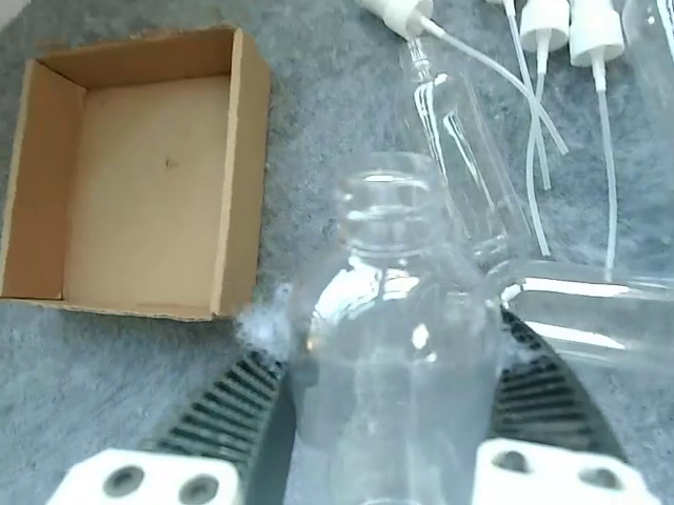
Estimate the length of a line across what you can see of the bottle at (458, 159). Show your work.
Physical size ≈ 13.2 cm
Edge pixels: (410, 41), (500, 262)
Size in the image = √((500 − 410)² + (262 − 41)²) = 239 px
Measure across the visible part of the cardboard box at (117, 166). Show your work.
Physical size ≈ 15.4 cm
Edge pixels: (13, 158), (262, 178)
Size in the image = √((262 − 13)² + (178 − 158)²) = 250 px
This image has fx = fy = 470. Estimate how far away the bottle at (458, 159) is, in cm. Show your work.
Depth = focal length × physical size / size in the image = 470 × 13.2 / 239 = 26.0 cm
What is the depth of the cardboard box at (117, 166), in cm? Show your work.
Depth = focal length × physical size / size in the image = 470 × 15.4 / 250 = 29.0 cm
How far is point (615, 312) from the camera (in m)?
0.217
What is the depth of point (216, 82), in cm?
29.7
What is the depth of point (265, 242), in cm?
27.6
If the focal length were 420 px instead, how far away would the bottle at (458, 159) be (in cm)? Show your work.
Depth = focal length × physical size / size in the image = 420 × 13.2 / 239 = 23.2 cm
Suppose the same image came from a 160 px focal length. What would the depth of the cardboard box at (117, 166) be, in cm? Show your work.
Depth = focal length × physical size / size in the image = 160 × 15.4 / 250 = 9.9 cm
